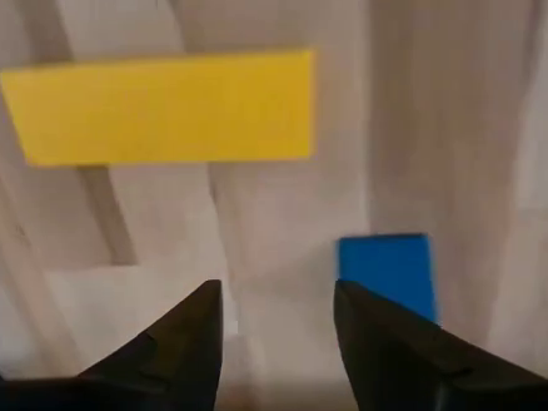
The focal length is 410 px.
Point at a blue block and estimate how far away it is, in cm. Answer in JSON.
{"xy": [383, 261], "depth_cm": 13.7}
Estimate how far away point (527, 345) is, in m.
0.153
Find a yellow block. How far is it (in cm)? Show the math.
Position in the image: (189, 108)
Edges: (14, 120), (311, 103)
Apparent size = √((311 - 14)² + (120 - 103)²) = 297 px
Real size ≈ 8.8 cm
Distance from the camera = focal length · real size / apparent size = 410 · 8.8 / 297 = 12.1 cm
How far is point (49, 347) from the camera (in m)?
0.192
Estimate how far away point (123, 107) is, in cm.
11.6
